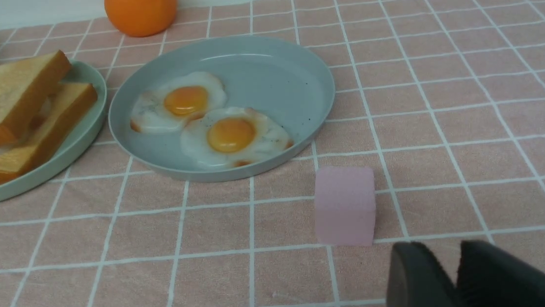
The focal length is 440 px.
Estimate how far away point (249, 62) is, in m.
0.43
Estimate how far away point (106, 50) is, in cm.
48.7
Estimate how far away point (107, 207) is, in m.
0.32
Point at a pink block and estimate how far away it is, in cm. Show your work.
Location: (343, 183)
Edges: (345, 167), (345, 245)
Size in pixels = 245 - 167 = 78 px
Real size ≈ 4.8 cm
Distance = focal length * real size / size in pixels = 440 * 4.8 / 78 = 27.1 cm
